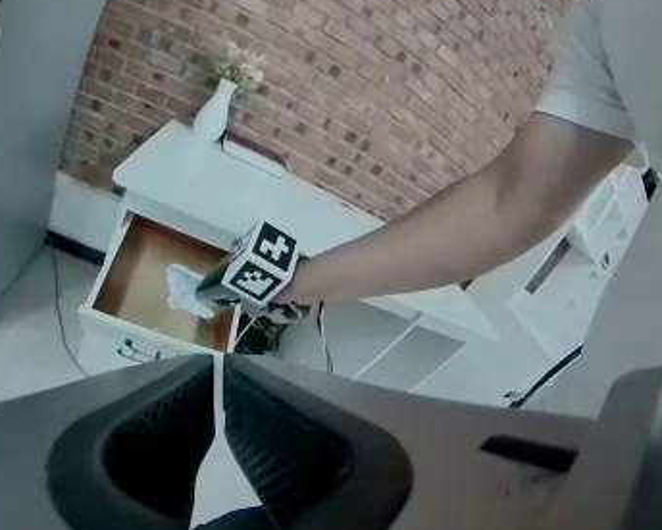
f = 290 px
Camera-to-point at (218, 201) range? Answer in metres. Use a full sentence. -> Relative to the camera, the point at (218, 201) sits at a depth of 0.7 m.
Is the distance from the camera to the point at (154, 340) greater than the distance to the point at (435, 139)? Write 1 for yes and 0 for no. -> 0
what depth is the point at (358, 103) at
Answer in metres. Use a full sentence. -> Measured from the camera, the point at (358, 103) is 1.2 m away.
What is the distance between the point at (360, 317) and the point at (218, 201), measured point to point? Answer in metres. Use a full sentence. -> Measured in 3D, the distance from the point at (360, 317) to the point at (218, 201) is 0.9 m.
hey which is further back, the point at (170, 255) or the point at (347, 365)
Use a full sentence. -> Of the pair the point at (170, 255) and the point at (347, 365), the one farther out is the point at (347, 365).
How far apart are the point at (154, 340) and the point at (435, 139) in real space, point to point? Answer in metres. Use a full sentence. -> A string stretched from the point at (154, 340) to the point at (435, 139) would measure 1.6 m.
